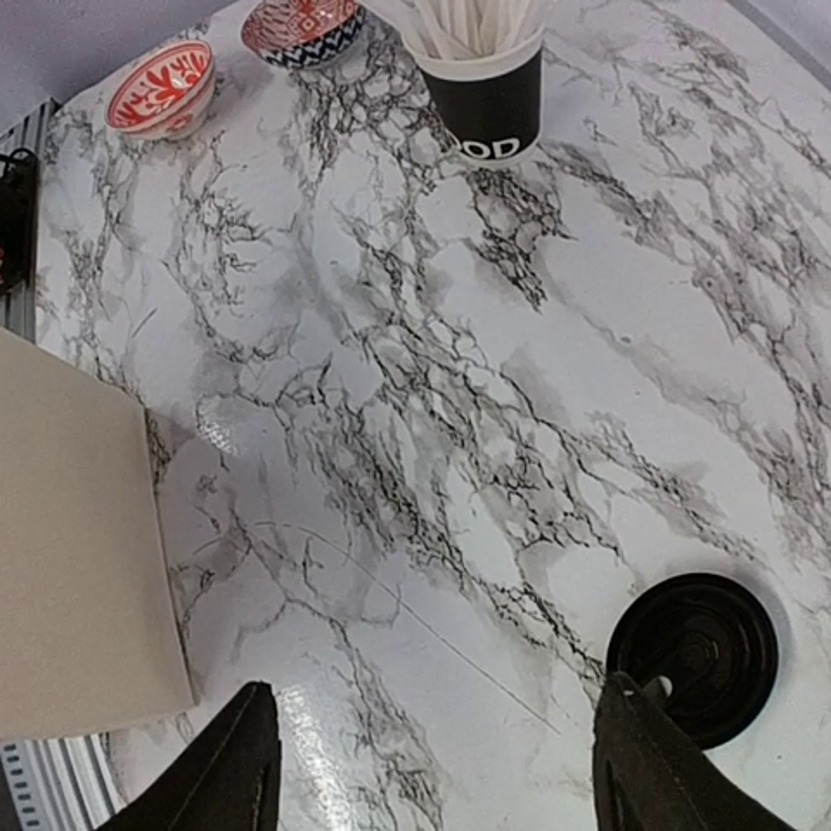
Looking at this frame, how far are the fingertips from the black round lid?
(A) 19 inches (B) 9 inches
B
how far sideways is the cream paper bag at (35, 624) from the tool tip
(A) 7 inches to the right (B) 7 inches to the left
B
Is the cream paper bag still farther away than 2.9 inches along the line the tool tip is pointing?
(A) Yes (B) No
A
